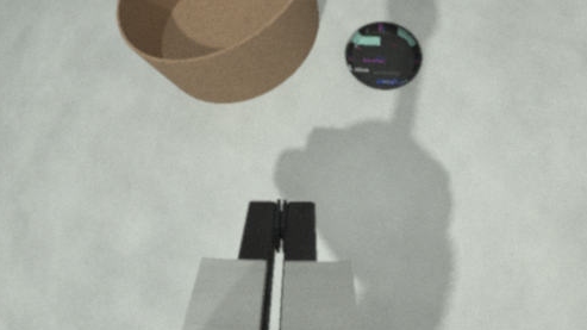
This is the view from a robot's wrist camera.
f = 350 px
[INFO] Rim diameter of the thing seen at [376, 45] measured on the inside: 56 mm
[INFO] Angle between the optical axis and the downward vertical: 15°
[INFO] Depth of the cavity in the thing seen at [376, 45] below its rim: 7 mm
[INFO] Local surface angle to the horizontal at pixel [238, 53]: 90°
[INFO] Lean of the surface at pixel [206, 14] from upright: 90°
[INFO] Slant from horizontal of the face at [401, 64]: 0°
